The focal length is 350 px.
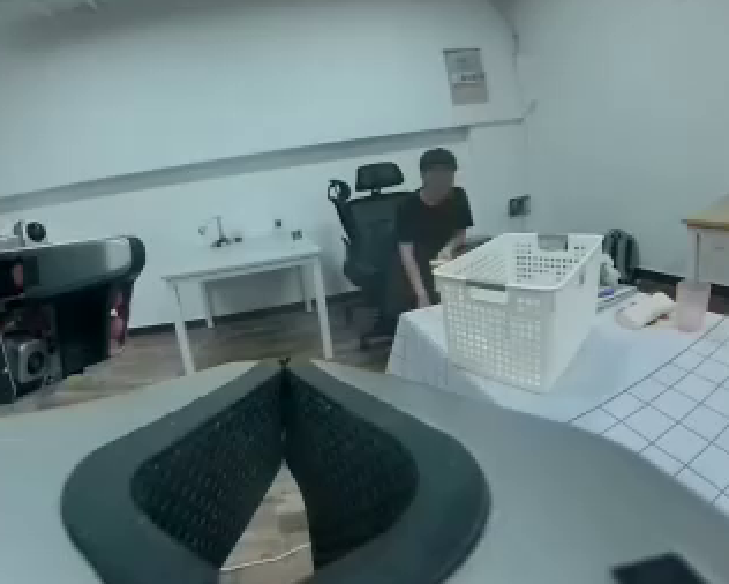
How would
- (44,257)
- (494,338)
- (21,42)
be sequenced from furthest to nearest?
(21,42) > (494,338) > (44,257)

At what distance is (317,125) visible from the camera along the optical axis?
274.2cm

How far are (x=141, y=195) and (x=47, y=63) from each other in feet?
5.136

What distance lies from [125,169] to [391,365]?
104.79 inches

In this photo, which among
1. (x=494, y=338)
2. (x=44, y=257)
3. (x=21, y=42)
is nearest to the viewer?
(x=44, y=257)

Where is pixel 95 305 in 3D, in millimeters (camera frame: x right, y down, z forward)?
(-192, 21, 213)

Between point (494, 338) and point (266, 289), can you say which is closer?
point (494, 338)

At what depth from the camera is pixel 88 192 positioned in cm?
233.2

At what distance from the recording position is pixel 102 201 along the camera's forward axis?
240.1cm

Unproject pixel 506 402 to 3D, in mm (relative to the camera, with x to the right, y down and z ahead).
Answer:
(261, 209, 664)

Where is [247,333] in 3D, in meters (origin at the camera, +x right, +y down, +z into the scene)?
(-0.954, 0.376, 2.880)

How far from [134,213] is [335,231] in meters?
1.806

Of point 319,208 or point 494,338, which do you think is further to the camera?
point 319,208

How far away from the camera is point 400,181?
7.949 ft

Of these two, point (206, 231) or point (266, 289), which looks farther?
point (266, 289)

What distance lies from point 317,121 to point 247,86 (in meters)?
0.680

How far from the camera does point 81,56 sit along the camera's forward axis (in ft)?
6.195

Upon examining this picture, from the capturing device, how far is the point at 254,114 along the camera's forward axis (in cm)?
255.1

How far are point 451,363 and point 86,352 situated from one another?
2.373 feet

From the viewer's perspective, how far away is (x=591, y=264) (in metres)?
0.714

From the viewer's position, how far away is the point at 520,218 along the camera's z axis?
11.904ft

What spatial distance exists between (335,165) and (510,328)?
2.623m

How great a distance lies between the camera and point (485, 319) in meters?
0.691
